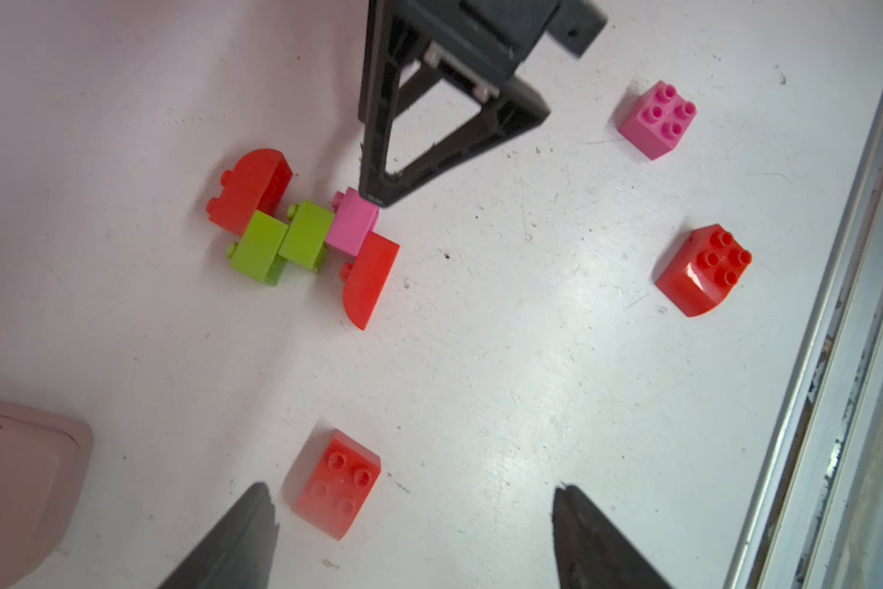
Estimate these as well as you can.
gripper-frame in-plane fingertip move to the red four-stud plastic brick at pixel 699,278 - 0.182 metres to the right / 0.023 metres down
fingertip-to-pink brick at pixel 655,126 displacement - 0.159 metres to the right / 0.055 metres up / 0.208 metres forward
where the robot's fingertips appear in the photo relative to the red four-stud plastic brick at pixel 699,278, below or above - below
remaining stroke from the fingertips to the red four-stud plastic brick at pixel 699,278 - 0.162 metres
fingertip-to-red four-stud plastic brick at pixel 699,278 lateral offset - 0.182 metres to the right
